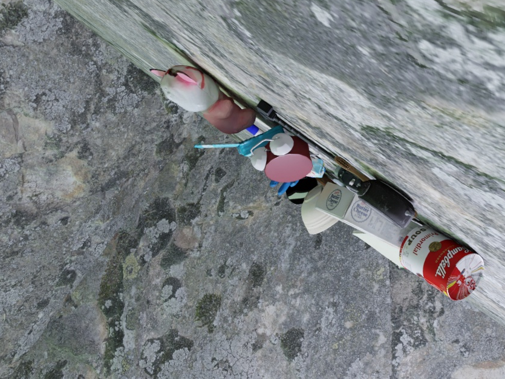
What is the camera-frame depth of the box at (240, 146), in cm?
116.8
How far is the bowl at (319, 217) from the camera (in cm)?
138.2
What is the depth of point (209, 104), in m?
1.10
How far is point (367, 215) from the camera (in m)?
1.00
